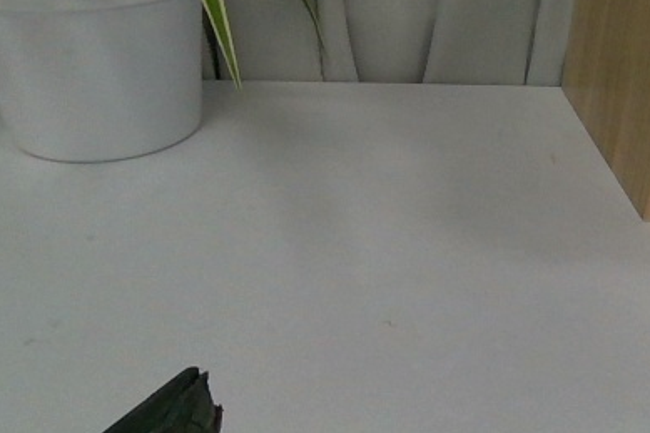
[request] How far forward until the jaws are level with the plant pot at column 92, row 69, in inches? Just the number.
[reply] 14.6
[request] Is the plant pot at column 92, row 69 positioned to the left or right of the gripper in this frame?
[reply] left
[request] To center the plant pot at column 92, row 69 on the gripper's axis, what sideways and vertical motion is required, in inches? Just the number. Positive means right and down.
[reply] (-9.0, 1.7)
